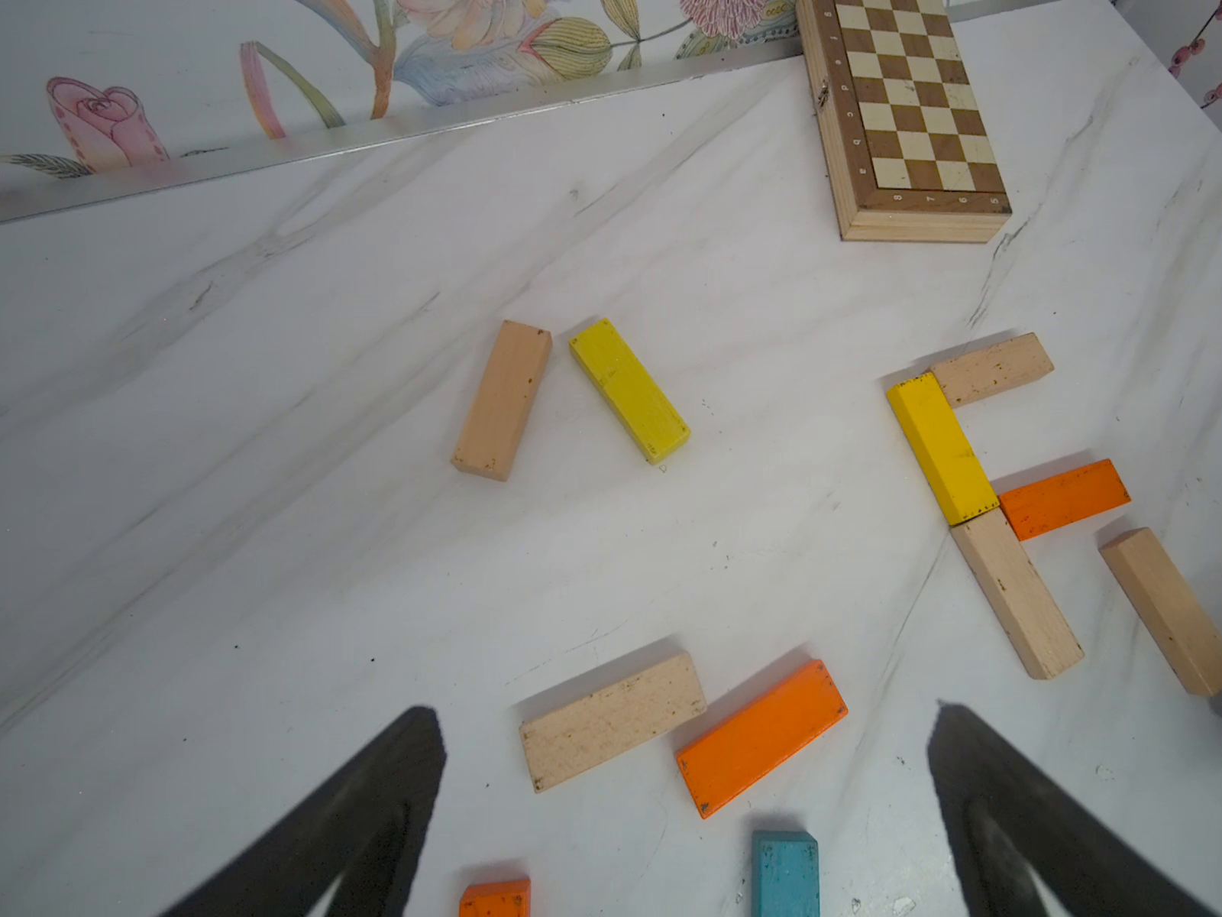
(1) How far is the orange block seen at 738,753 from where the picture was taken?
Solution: Approximately 10.0 in.
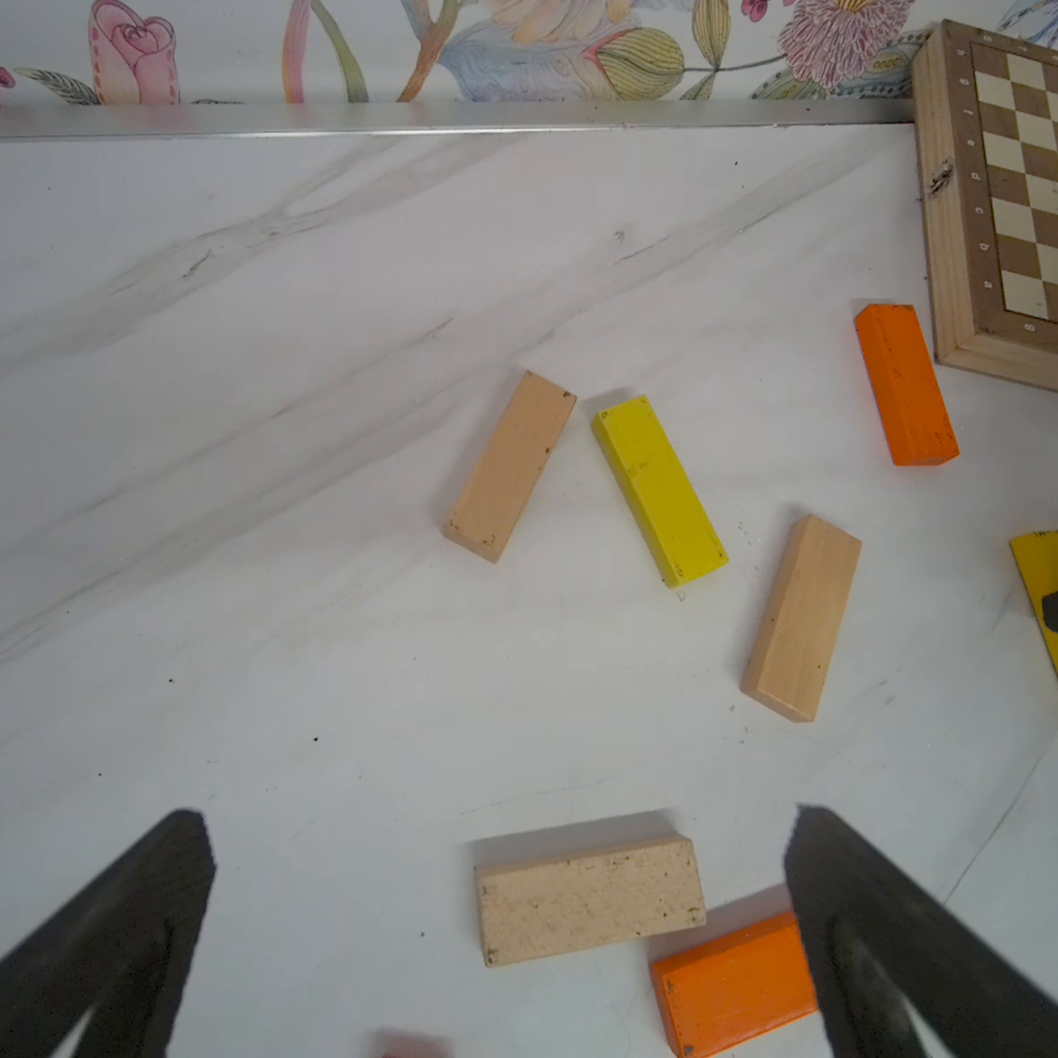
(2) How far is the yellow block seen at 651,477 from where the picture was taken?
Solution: Approximately 11.6 in.
